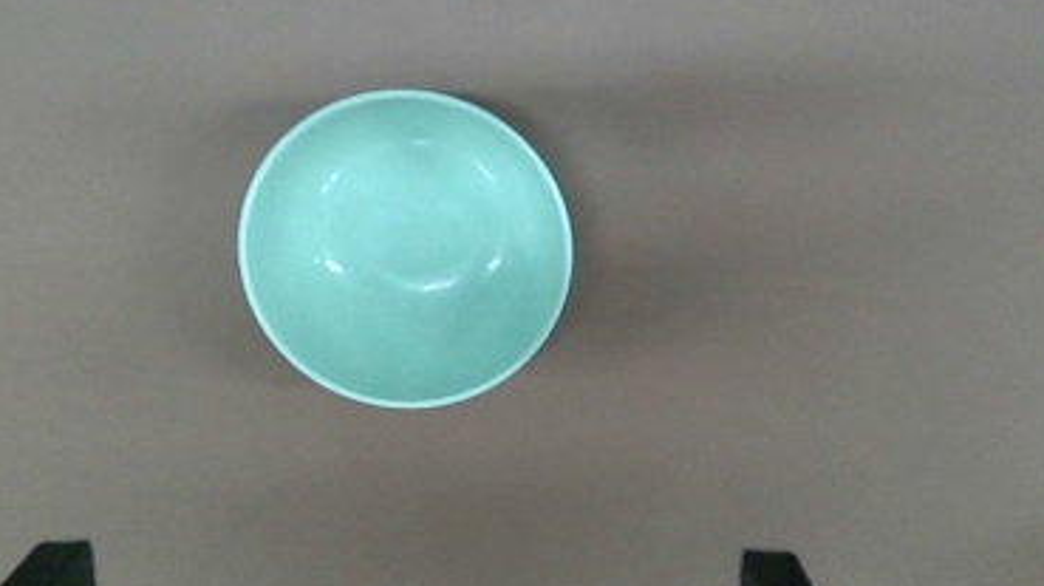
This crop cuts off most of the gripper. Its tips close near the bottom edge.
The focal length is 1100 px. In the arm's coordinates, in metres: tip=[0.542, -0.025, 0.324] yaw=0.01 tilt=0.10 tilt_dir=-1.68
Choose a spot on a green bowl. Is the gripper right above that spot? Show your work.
Green bowl: at (408, 242)
Going straight down, the gripper lands at: (475, 154)
Offset right in the image ≈ -0.031 m
Offset up in the image ≈ -0.042 m
Image right, in the arm's axes = (cos(yaw), sin(yaw)) = (cos(0.01), sin(0.01)) = (1.000, 0.010)
Image up, in the arm's axes = (-sin(yaw), cos(yaw)) = (-0.010, 1.000)
Move = offset right × image right + offset up × image up = -0.031 × (1.000, 0.010) + (-0.042) × (-0.010, 1.000) = (-0.031, -0.042) m
Target = tip + move = (0.542, -0.025) + (-0.031, -0.042) = (0.511, -0.067) m
Distance to move = √((-0.031)² + (-0.042)²) = 0.052 m
Lined up (within 0.02 m)? 0.052 ≥ 0.02, so no
